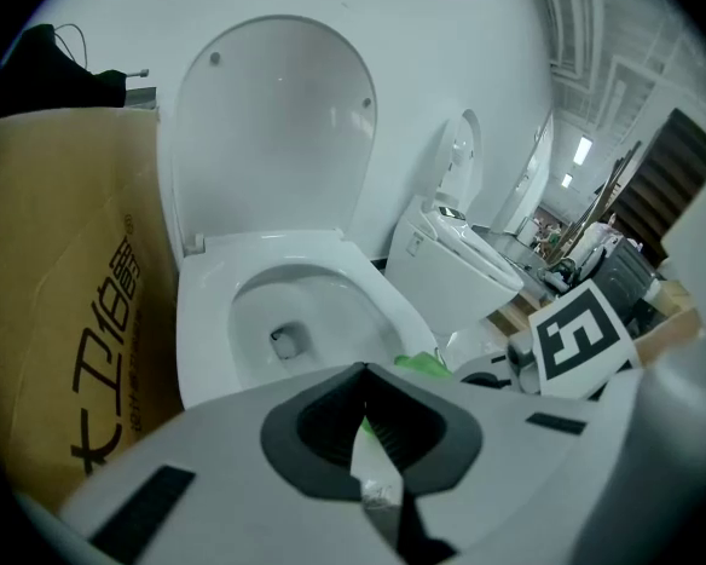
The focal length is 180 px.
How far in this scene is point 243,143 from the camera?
0.711ft

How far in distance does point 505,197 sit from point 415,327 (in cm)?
254.8

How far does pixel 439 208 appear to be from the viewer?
28.64 inches

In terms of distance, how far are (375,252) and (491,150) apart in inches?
46.42

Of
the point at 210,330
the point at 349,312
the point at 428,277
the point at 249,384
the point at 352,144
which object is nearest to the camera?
the point at 210,330

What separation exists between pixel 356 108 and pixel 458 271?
0.660 m

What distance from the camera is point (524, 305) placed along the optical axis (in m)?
1.070

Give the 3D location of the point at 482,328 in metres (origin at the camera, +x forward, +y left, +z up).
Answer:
(1.036, -0.855, -0.314)

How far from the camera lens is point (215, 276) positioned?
0.799ft

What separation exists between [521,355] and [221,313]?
0.320 meters

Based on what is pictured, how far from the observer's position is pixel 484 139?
0.818m

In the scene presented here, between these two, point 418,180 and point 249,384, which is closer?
point 249,384

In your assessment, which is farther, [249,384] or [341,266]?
[341,266]

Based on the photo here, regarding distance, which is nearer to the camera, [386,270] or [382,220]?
[382,220]

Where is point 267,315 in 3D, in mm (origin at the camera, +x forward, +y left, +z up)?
(399, 196, -76)

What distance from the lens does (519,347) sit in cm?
10.7

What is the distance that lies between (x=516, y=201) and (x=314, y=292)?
11.050 ft

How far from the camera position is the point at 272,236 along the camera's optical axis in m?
0.338

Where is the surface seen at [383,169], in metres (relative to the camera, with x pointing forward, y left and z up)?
(0.666, -0.124, 0.462)

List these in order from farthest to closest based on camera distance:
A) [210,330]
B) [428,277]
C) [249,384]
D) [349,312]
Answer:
1. [428,277]
2. [349,312]
3. [249,384]
4. [210,330]

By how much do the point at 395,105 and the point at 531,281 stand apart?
187.0 centimetres

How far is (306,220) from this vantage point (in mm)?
374

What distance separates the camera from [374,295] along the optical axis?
0.341m
